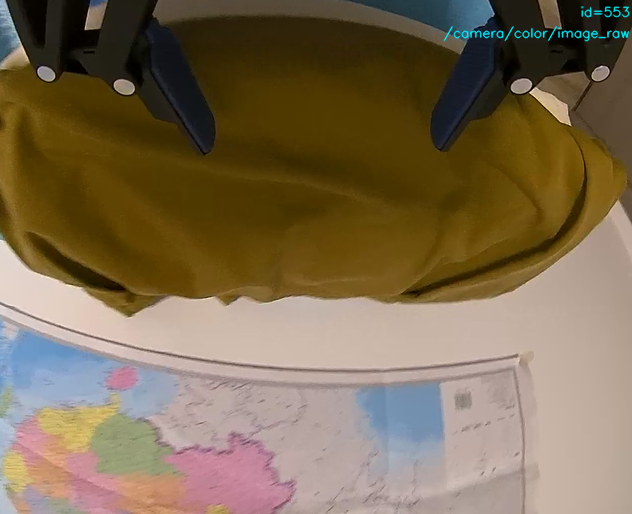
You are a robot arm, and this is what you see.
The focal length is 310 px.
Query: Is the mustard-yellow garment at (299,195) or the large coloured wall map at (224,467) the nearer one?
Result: mustard-yellow garment
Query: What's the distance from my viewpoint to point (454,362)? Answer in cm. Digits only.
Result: 36.7
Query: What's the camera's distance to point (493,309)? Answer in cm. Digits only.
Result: 40.7
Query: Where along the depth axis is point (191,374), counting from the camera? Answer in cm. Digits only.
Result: 29.5
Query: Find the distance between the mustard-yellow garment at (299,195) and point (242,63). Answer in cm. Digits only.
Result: 8.3
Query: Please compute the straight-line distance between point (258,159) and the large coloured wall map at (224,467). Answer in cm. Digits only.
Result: 29.7
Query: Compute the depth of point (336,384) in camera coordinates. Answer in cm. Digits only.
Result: 32.8
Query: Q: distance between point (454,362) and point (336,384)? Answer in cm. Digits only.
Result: 16.6
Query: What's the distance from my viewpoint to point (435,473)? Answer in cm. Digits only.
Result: 30.3
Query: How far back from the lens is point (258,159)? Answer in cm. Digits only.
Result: 14.4
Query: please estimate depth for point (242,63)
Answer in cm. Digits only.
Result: 11.2
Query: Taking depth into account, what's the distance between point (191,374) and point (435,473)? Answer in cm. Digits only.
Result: 32.2
